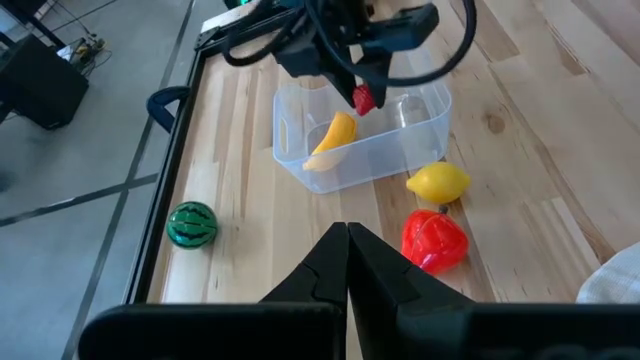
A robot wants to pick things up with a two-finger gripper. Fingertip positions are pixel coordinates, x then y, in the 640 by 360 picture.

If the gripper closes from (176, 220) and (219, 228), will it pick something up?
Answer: Yes

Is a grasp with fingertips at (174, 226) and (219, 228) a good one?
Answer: Yes

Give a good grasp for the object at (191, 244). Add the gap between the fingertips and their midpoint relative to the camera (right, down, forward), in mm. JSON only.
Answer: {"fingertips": [[180, 258], [200, 200]], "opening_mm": 82, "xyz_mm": [-173, 59, 424]}

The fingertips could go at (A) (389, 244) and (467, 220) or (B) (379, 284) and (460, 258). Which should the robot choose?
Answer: A

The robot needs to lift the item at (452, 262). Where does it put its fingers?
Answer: [[394, 251], [478, 239]]

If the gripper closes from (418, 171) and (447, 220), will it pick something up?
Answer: No

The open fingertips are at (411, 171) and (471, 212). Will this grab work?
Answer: No

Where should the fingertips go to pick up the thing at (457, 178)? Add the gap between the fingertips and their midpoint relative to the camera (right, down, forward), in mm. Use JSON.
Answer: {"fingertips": [[403, 202], [477, 178]], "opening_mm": 80, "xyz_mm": [125, 8, 347]}

